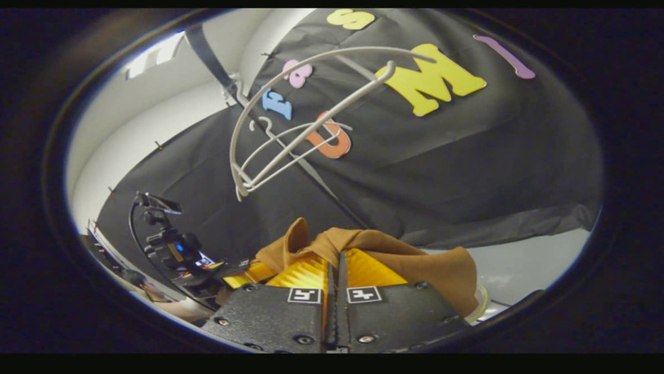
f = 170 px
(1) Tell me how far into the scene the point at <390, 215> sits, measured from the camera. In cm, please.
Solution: 91.5
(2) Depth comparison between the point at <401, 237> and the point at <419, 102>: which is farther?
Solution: point at <401, 237>
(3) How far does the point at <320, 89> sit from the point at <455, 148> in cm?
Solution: 68.2
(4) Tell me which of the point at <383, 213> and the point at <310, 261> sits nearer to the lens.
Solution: point at <310, 261>
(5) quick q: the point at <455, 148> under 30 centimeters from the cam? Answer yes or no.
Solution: No
